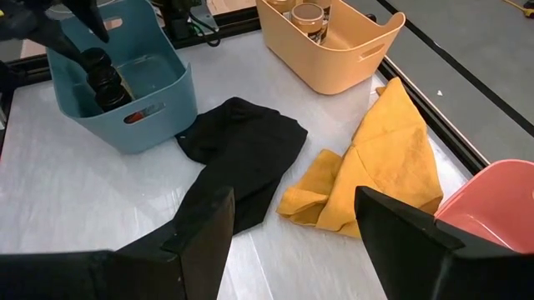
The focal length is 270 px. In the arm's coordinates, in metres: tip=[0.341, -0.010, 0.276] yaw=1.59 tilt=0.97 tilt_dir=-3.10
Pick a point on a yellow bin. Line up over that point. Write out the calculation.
Yellow bin: pixel (332, 65)
Spot straight below the gripper: (288, 292)
Offset right in the picture ≈ 0.080 m
Offset up in the picture ≈ 0.324 m
Picture right, in the arm's axes = (cos(yaw), sin(yaw)) = (cos(1.59), sin(1.59)) = (-0.019, 1.000)
Picture up, in the arm's axes = (-sin(yaw), cos(yaw)) = (-1.000, -0.019)
Move = offset right × picture right + offset up × picture up = 0.080 × (-0.019, 1.000) + 0.324 × (-1.000, -0.019) = (-0.326, 0.074) m
Target = tip + move = (0.341, -0.010) + (-0.326, 0.074) = (0.015, 0.064) m
Length of the move = √((-0.326)² + 0.074²) = 0.334 m
Lined up before the move (within 0.02 m)? 0.334 ≥ 0.02, so no
